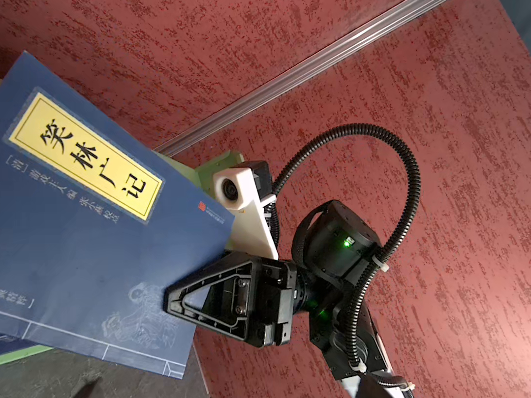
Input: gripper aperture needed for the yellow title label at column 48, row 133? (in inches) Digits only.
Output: 1.2
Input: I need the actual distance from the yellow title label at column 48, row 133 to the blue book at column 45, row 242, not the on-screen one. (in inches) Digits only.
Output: 2.3
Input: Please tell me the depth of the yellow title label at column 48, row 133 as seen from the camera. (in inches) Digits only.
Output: 7.4
